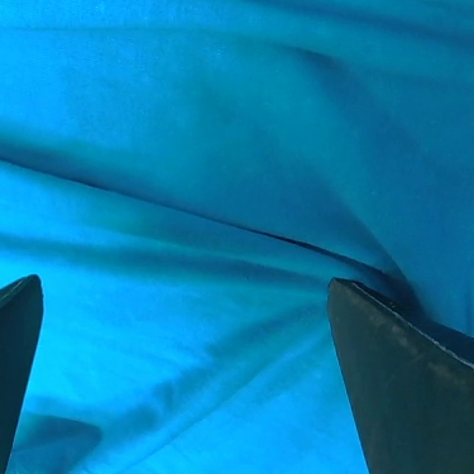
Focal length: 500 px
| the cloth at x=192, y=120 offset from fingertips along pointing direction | 0.03 metres |
